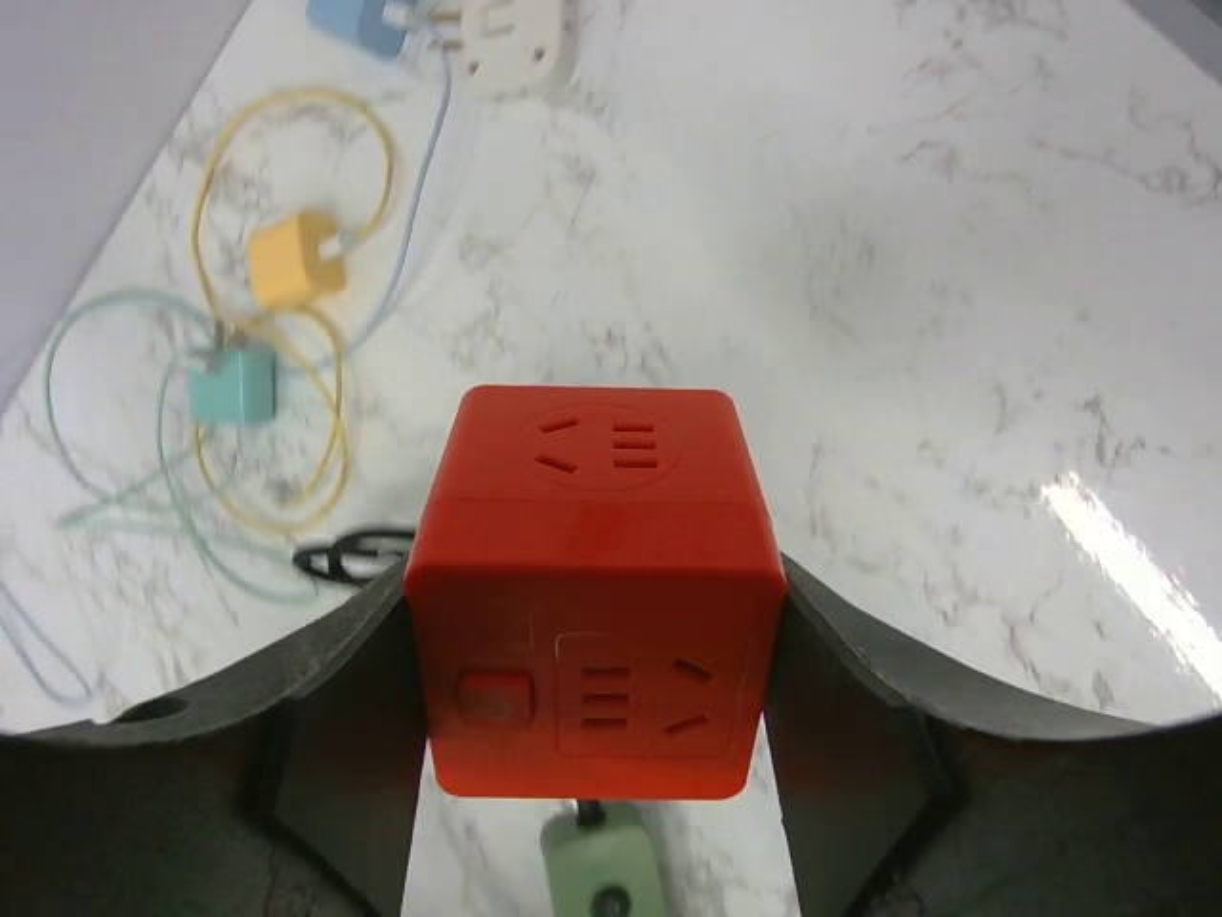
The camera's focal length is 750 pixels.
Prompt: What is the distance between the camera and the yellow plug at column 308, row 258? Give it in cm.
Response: Roughly 38.5 centimetres from the viewpoint.

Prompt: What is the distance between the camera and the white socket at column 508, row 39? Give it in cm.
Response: Roughly 33.6 centimetres from the viewpoint.

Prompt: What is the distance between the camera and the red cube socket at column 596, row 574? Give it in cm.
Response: Roughly 11.2 centimetres from the viewpoint.

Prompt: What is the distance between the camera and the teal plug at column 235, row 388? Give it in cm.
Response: Roughly 40.6 centimetres from the viewpoint.

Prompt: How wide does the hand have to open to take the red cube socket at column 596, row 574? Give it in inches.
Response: Around 2.3 inches, I'd say.

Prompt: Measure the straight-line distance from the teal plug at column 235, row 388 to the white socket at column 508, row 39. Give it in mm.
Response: It's about 230 millimetres.

